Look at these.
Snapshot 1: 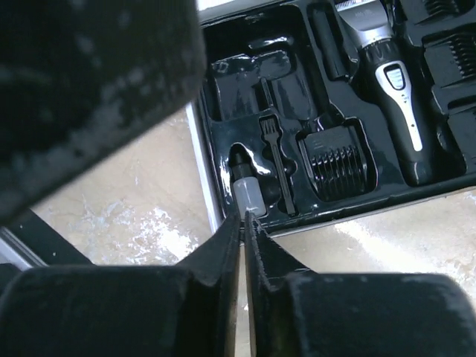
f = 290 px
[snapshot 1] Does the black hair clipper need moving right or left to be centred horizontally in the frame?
left
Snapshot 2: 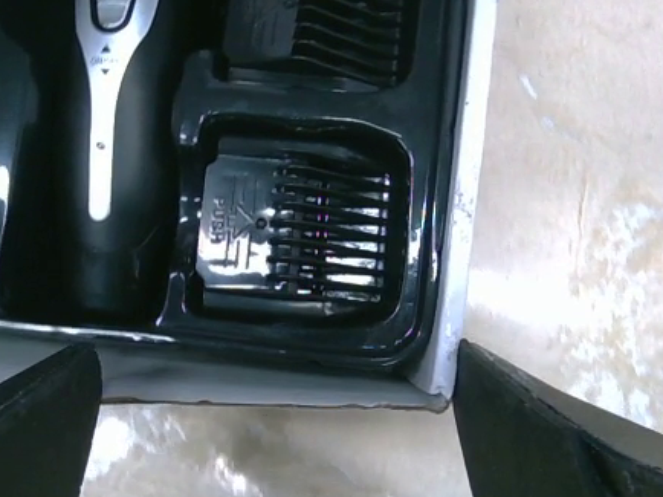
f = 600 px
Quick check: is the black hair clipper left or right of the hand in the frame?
left
